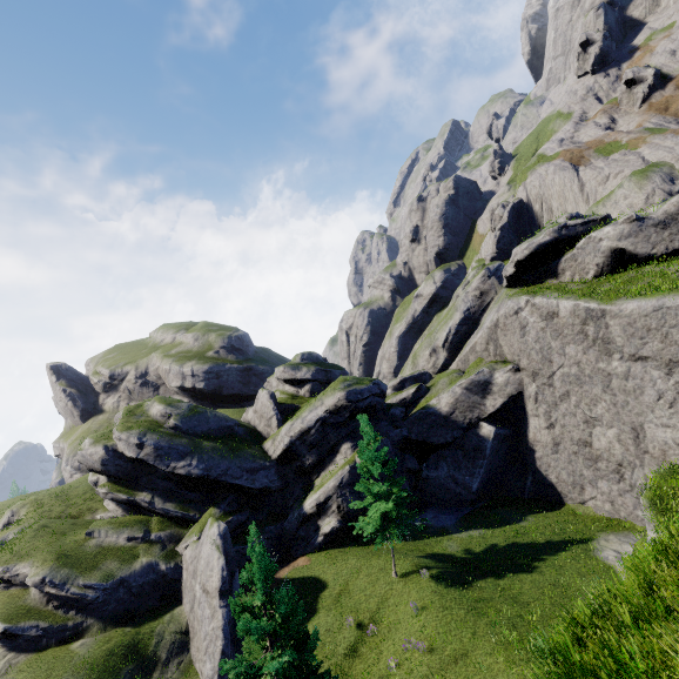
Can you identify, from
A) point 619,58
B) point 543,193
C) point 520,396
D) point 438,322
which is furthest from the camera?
point 619,58

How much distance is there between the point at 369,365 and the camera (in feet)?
242

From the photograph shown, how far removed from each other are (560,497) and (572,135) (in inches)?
2355

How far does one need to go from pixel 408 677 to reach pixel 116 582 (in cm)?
2197

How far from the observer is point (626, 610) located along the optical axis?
758 centimetres

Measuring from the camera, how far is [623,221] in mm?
28866

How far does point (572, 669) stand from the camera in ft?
23.6

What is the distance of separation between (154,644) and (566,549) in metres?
28.1

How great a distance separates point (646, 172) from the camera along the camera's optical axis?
40.3 metres

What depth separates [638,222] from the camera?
28.6 meters

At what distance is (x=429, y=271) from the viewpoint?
76.3 m

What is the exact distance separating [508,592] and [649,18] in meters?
110

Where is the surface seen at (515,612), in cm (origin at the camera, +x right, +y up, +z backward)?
(927, -1436, -1975)

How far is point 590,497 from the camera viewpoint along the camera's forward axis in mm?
28821

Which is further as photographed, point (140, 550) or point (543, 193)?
point (543, 193)

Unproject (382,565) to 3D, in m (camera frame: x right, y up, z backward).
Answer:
(3.04, -15.80, -26.49)

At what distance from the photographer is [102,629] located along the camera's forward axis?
26801mm

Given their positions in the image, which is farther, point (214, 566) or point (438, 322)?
point (438, 322)

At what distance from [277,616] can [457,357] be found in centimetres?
3499

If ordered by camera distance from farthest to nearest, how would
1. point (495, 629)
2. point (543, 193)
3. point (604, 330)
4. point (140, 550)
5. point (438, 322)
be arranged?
1. point (543, 193)
2. point (438, 322)
3. point (140, 550)
4. point (604, 330)
5. point (495, 629)

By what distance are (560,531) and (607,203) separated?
115 feet

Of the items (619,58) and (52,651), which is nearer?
(52,651)

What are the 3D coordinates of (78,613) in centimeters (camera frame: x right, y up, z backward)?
(-1826, -1918, -2726)
